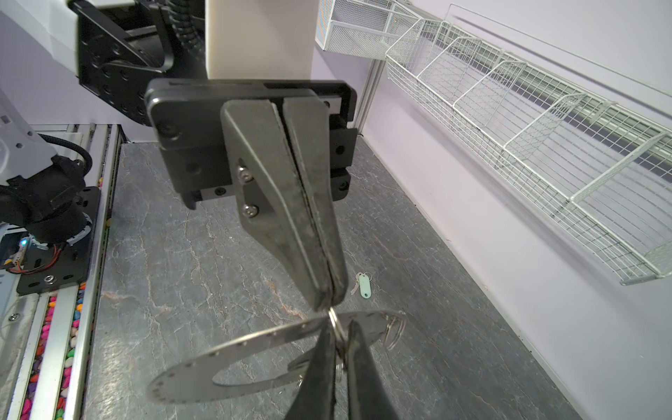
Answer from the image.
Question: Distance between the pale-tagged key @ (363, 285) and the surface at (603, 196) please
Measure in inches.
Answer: 17.0 in

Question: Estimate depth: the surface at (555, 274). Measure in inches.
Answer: 18.1 in

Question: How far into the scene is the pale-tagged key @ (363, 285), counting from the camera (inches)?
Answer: 19.3 in

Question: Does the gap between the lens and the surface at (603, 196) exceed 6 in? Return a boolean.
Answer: true

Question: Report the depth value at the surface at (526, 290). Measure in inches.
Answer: 19.8 in

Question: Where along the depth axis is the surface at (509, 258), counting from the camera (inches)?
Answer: 20.7 in

